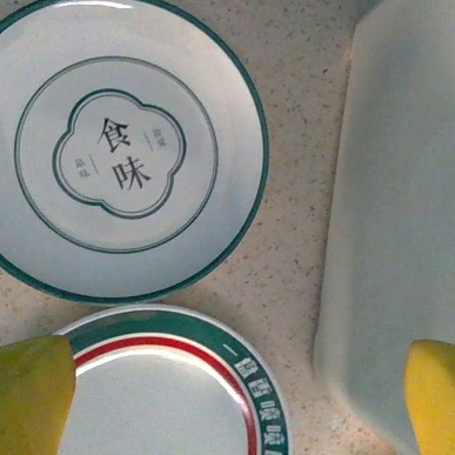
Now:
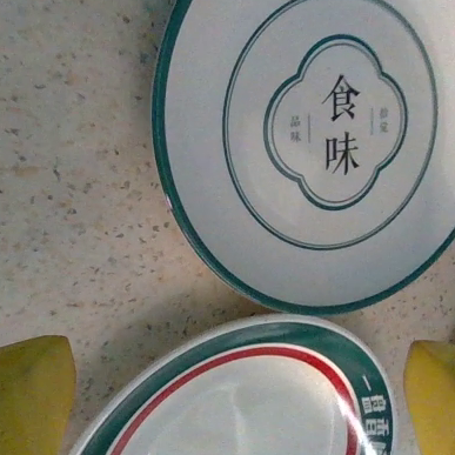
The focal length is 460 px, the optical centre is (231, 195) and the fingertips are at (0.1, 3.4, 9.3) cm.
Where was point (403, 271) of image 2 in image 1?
[224, 244]
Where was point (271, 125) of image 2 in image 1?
[61, 172]
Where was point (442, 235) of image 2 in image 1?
[248, 207]
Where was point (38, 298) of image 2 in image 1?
out of view
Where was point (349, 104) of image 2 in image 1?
[122, 135]
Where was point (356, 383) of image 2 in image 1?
[222, 352]
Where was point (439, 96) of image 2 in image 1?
[205, 104]
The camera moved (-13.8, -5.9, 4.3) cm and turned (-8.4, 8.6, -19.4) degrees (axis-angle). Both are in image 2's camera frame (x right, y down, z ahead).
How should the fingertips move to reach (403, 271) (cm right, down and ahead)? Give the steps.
Same point in image 1: (224, 244)
Lens distortion: small
Corrected for the turn = (224, 244) rotated by (8.4, -8.6, 19.4) degrees = (151, 161)
Disparity in x = 151 - 403 = -252 px
Pixels from centre = 151 - 231 = -80 px
Depth = (focal length × move right - pixels from centre × move ahead) / disparity = (460 × (-13.8) - (-80) × 4.3) / (-252) = (-6348 - (-344)) / (-252) = -6004 / (-252) = 23.8 cm
Right of the camera = (x - centre x) × depth / focal length = (403 - 231) × 23.8 / 460 = 8.9 cm
Down from the camera = (y - centre y) × depth / focal length = (271 - 195) × 23.8 / 460 = 3.9 cm
From the fingertips = (right, down, depth) - fingertips = (8.9, 3.9, 23.8) - (0.1, 3.4, 9.3) = (8.8, 0.5, 14.5) cm
Between the fingers? no
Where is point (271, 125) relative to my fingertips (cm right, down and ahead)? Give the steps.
Same point in image 1: (61, 172)
Lens distortion: small
Corrected for the turn = (61, 172) rotated by (8.4, -8.6, 19.4) degrees = (4, 27)
Disparity in x = 4 - 271 = -267 px
Pixels from centre = 4 - 231 = -227 px
Depth = (focal length × move right - pixels from centre × move ahead) / disparity = (460 × (-13.8) - (-227) × 4.3) / (-267) = (-6348 - (-976.1)) / (-267) = -5371.9 / (-267) = 20.1 cm
Right of the camera = (x - centre x) × depth / focal length = (271 - 231) × 20.1 / 460 = 1.7 cm
Down from the camera = (y - centre y) × depth / focal length = (125 - 195) × 20.1 / 460 = -3.1 cm
From the fingertips = (right, down, depth) - fingertips = (1.7, -3.1, 20.1) - (0.1, 3.4, 9.3) = (1.6, -6.5, 10.8) cm
Between the fingers? no
